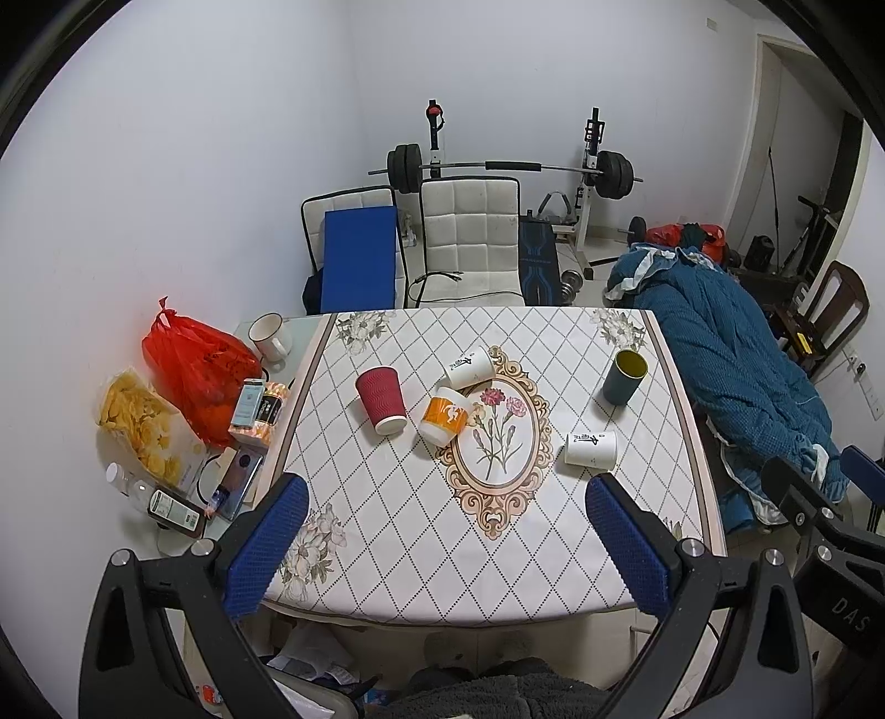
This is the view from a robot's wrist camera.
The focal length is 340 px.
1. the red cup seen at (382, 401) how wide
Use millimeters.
~75 mm
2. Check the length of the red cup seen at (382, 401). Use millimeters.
~130 mm
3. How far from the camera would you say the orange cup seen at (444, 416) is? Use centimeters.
~58.1 cm
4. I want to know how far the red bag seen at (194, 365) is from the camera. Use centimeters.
~56.9 cm
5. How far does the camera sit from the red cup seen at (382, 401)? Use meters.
~0.611 m
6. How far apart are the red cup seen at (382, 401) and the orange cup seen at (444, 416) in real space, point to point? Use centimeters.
~11.9 cm
